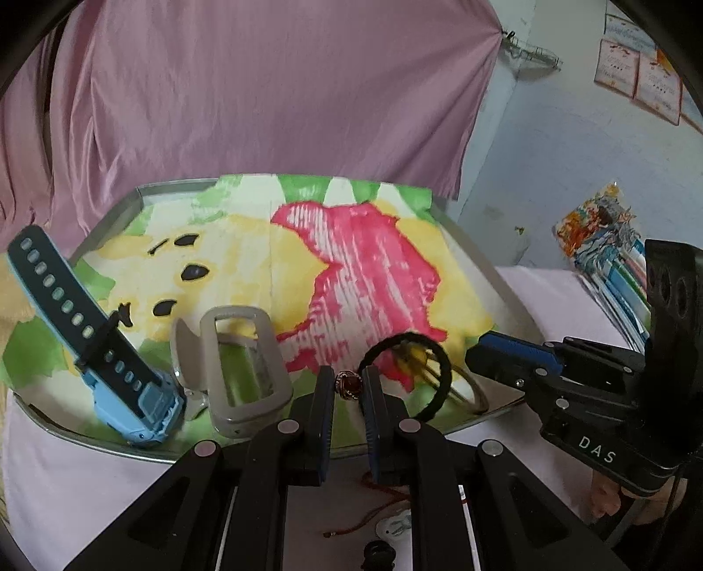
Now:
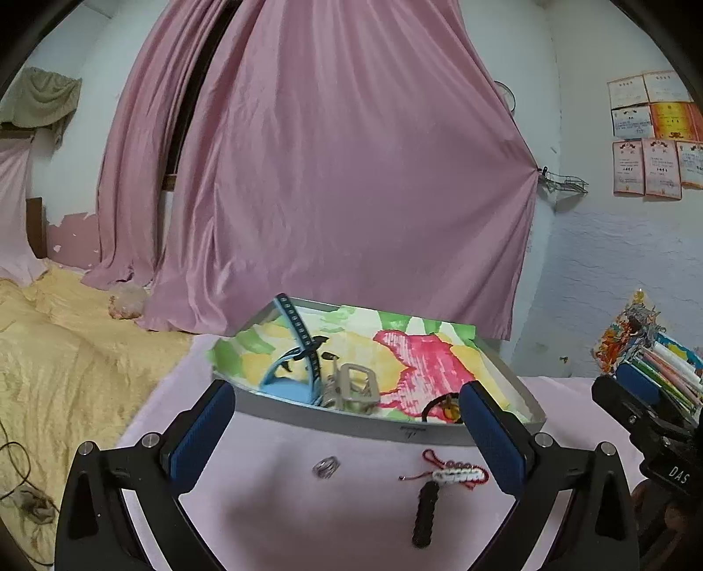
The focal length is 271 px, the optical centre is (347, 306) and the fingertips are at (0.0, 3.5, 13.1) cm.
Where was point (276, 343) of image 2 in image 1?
[120, 270]
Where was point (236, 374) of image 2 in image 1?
[53, 371]
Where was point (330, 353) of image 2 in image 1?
[197, 266]
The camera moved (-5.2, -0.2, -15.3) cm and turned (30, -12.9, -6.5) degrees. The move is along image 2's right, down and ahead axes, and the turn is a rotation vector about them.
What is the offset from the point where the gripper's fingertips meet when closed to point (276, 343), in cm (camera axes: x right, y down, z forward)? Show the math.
Same point in image 1: (120, 270)
Lens distortion: too large to triangulate
Depth by eye ≈ 34.5 cm
Right of the camera ≈ -9.4 cm
Down from the camera ≈ 4.9 cm
Offset = (right, down, depth) − fingertips = (-9.4, 4.9, 34.5) − (0.0, 3.5, 13.1) = (-9.4, 1.4, 21.4) cm
If I closed now, would that point be between the fingertips? no
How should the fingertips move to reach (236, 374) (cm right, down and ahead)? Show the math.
Same point in image 1: (53, 371)
Lens distortion: too large to triangulate
Depth by eye ≈ 24.8 cm
Right of the camera ≈ -11.2 cm
Down from the camera ≈ 6.9 cm
Offset = (right, down, depth) − fingertips = (-11.2, 6.9, 24.8) − (0.0, 3.5, 13.1) = (-11.2, 3.4, 11.7) cm
If I closed now, would that point be between the fingertips? no
